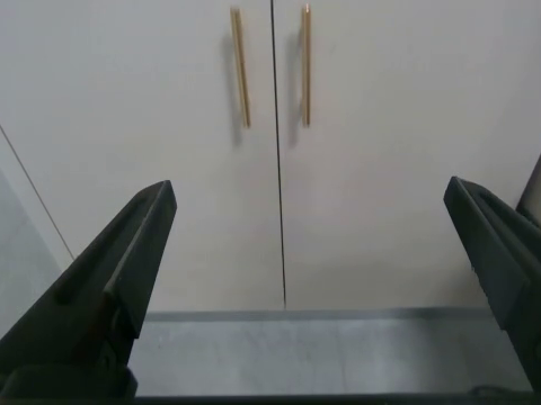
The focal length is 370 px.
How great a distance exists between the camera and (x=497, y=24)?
0.428 metres

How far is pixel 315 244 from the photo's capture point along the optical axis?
0.675m

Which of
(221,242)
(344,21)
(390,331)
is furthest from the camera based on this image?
(390,331)

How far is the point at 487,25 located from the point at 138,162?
1.672ft

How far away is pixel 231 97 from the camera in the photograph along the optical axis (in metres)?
0.497

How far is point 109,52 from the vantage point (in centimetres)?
46.0

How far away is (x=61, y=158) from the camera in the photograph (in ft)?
1.836

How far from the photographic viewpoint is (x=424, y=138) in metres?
0.530

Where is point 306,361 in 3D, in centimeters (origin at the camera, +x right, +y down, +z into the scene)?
(8.2, 36.5, 82.1)

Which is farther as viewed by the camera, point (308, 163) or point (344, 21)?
point (308, 163)

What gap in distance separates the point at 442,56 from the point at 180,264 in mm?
561

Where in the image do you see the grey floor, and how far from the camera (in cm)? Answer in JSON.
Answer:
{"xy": [309, 336], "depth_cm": 87.3}

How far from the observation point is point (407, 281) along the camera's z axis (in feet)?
2.427

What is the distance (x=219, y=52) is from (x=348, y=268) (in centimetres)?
46.5

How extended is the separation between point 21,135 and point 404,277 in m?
0.708

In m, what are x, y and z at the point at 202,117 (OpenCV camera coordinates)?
(-0.095, -0.119, 0.515)

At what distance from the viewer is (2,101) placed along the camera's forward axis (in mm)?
503
